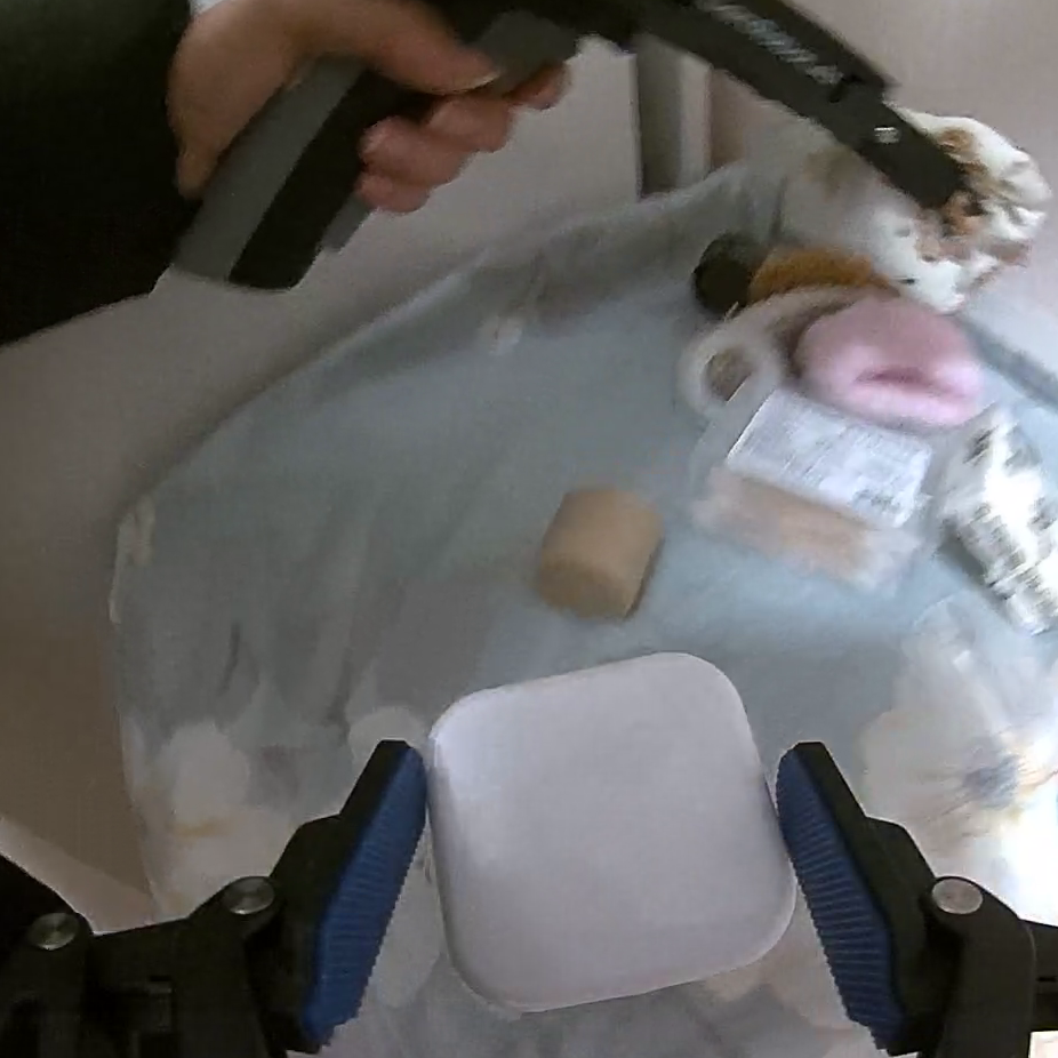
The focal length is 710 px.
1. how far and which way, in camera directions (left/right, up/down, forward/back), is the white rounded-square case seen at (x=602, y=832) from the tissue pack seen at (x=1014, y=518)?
112 mm left, 56 mm down and 59 mm back
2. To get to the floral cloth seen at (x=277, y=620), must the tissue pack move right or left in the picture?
left
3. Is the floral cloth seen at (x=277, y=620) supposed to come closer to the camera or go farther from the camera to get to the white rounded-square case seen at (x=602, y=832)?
closer
